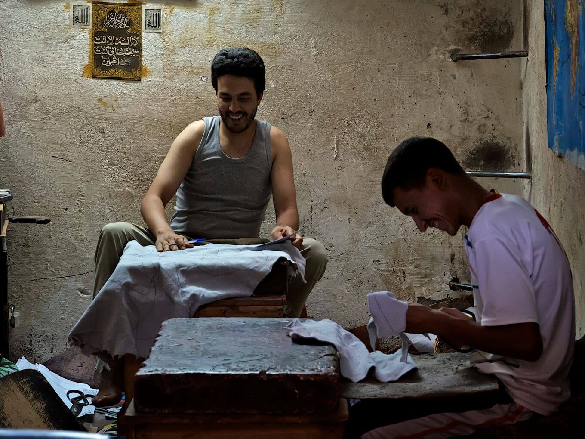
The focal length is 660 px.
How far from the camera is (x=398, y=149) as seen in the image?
1806mm

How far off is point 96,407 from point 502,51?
115 inches

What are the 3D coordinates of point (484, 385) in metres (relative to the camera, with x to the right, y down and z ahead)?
(0.48, 0.42, 1.66)

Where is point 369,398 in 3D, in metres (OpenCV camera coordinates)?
(0.19, 0.44, 1.64)

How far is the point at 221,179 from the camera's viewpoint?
3.29 metres

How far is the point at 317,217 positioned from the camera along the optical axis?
155 inches

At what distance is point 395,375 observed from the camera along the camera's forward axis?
1.75 m

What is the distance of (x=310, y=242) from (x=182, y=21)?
5.07 feet

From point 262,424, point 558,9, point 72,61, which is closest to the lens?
point 262,424

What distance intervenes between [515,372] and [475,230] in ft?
1.21

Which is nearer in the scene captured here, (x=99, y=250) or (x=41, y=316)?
(x=99, y=250)

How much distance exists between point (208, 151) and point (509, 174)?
1.59 m

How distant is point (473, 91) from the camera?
388 centimetres

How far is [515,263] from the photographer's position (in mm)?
1569

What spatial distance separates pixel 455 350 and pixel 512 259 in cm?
60

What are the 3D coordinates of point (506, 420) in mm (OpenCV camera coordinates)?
(526, 494, 1615)

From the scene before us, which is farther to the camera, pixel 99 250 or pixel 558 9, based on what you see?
pixel 99 250

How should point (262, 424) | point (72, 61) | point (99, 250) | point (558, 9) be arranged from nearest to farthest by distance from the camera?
1. point (262, 424)
2. point (558, 9)
3. point (99, 250)
4. point (72, 61)

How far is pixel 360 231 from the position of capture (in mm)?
3951

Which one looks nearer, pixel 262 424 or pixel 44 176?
pixel 262 424

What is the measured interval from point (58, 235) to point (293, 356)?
8.32ft

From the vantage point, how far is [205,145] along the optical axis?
10.8 feet

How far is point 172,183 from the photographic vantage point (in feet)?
10.6
